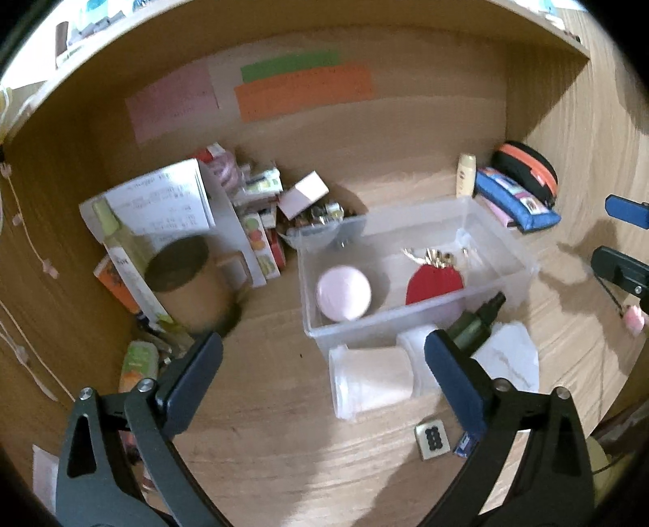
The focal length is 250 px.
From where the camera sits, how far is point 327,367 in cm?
24.8

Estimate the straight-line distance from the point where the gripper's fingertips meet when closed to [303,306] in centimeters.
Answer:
9.5

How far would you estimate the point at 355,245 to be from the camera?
0.348 meters

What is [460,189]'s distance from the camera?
0.426 metres

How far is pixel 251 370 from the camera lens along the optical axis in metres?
0.256

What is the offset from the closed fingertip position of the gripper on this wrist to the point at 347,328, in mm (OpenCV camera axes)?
(20, 21, 71)

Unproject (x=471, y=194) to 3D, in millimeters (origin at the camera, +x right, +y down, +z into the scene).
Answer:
(293, -133, 419)

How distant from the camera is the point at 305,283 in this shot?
243 millimetres

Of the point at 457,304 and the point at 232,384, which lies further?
the point at 232,384

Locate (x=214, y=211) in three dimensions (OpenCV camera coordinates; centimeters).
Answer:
(-12.6, -5.8, 26.4)

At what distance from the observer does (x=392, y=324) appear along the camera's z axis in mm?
209

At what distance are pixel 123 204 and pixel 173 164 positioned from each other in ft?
0.494

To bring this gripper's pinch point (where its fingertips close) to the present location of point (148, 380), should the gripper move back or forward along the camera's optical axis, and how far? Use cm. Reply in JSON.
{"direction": "back", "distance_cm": 6.6}

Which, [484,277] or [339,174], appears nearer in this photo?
[484,277]

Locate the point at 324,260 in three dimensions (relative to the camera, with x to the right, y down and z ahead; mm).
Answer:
(0, -1, 361)

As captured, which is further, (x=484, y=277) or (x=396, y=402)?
(x=484, y=277)

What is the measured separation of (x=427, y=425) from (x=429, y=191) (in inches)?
16.50

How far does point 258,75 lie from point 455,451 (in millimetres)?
498

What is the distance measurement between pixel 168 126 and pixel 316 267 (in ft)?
1.025

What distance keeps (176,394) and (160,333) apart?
0.317 metres

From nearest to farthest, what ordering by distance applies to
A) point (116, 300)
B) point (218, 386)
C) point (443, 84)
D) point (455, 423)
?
point (455, 423), point (218, 386), point (116, 300), point (443, 84)

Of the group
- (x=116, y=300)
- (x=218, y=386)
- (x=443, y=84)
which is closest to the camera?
(x=218, y=386)

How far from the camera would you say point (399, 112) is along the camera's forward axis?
34.8cm

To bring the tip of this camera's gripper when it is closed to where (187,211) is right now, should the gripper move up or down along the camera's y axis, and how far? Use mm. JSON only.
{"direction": "up", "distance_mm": 83}

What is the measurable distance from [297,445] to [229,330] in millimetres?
171

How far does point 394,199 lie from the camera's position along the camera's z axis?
0.450 m

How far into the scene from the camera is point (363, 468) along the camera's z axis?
0.160 meters
